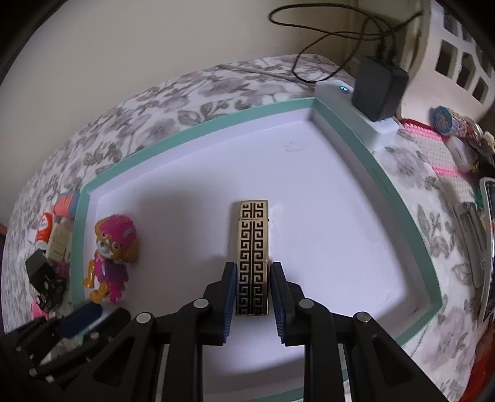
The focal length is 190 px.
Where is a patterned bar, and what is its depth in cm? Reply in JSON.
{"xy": [253, 222], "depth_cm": 13.2}
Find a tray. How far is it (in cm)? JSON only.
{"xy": [346, 237], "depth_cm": 13.4}
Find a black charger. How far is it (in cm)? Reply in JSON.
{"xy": [380, 81], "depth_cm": 11.0}
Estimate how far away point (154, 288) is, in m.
0.135
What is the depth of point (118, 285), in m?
0.125
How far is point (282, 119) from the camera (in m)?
0.180
